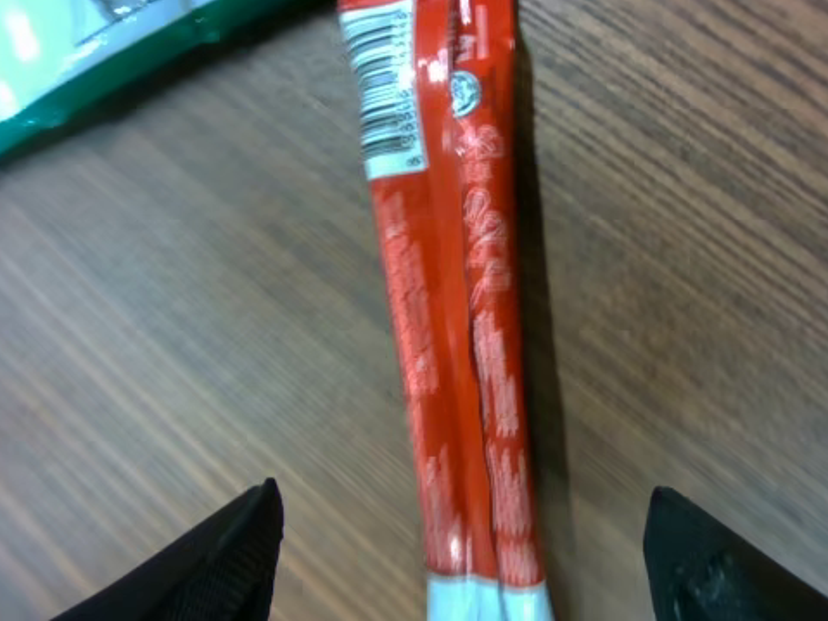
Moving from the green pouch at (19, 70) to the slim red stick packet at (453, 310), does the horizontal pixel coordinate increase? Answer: Yes.
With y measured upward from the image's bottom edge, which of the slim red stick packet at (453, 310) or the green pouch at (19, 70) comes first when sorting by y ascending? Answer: The slim red stick packet.
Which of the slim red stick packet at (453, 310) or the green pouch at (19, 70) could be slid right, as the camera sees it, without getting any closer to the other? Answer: The slim red stick packet.
